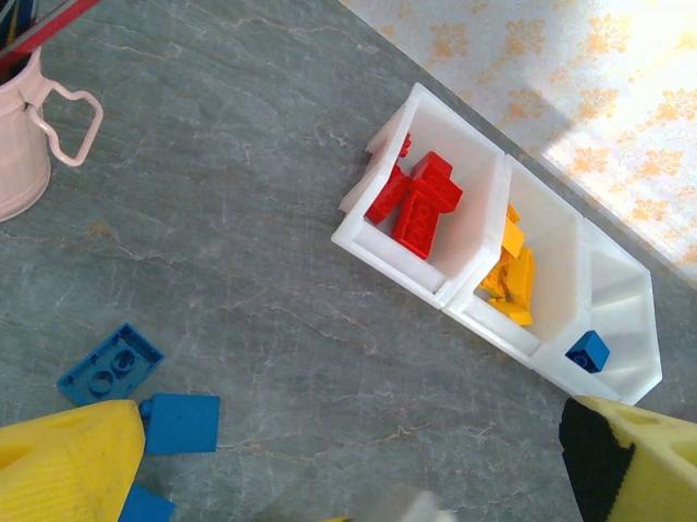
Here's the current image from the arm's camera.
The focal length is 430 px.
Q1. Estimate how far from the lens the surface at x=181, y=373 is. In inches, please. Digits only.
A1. 11.2

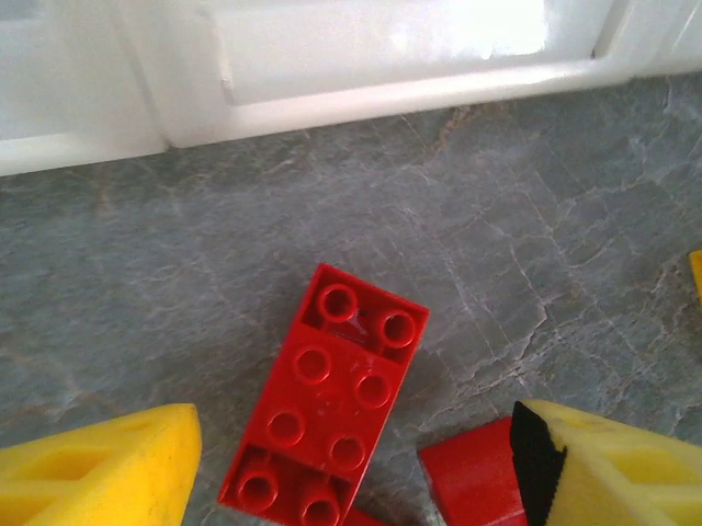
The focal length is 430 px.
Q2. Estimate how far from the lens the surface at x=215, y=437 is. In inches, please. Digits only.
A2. 4.8

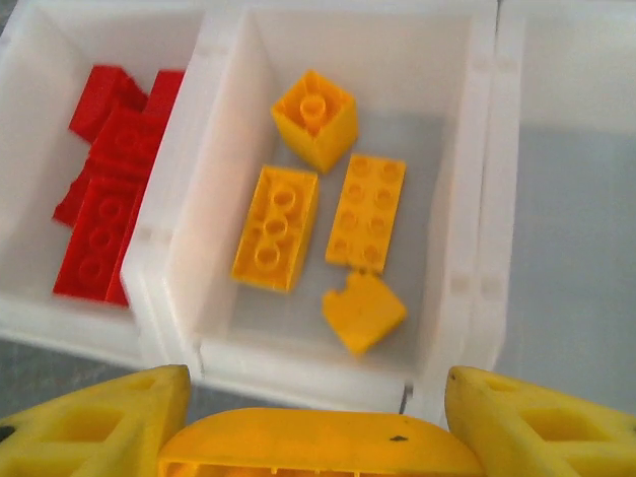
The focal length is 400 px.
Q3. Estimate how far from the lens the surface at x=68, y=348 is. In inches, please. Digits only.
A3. 7.8

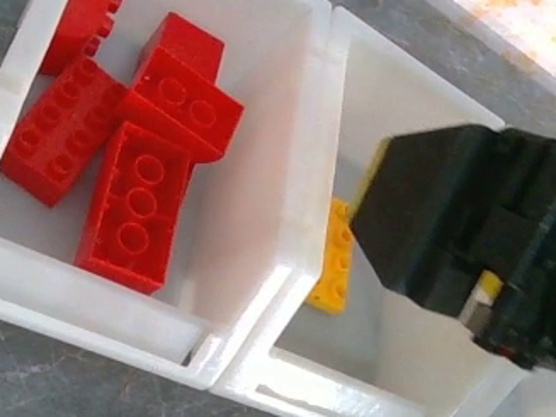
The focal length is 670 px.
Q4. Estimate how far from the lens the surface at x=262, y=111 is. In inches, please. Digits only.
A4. 12.1

